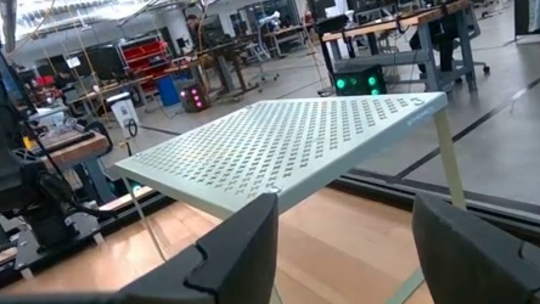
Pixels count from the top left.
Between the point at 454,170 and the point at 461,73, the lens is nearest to the point at 454,170.
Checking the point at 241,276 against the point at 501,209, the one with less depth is the point at 241,276.
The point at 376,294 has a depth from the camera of thirty-six centimetres.
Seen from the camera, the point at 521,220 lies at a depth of thirty-six centimetres.
